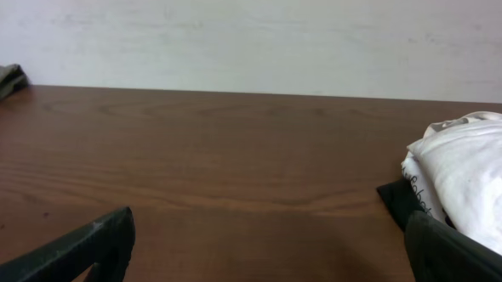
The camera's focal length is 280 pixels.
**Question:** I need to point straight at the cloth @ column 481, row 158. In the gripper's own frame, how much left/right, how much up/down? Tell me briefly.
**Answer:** The gripper should go 0.181m right and 0.048m down.

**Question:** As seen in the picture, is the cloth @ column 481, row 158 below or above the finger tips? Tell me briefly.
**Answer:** In the picture, the cloth @ column 481, row 158 is above the finger tips.

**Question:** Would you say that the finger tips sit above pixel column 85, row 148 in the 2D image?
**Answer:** No.

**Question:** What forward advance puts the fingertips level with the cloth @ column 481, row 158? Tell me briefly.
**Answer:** 0.133m.

